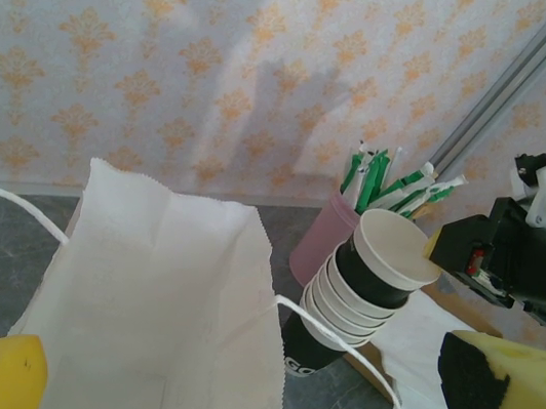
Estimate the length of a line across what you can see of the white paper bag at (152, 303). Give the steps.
Actual span ≈ 11.9 cm
Edge pixels: (30, 303), (274, 303)
Span in the image = 274 - 30 = 244 px
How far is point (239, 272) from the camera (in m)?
0.26
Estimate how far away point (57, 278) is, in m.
0.20
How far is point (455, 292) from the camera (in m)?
0.73
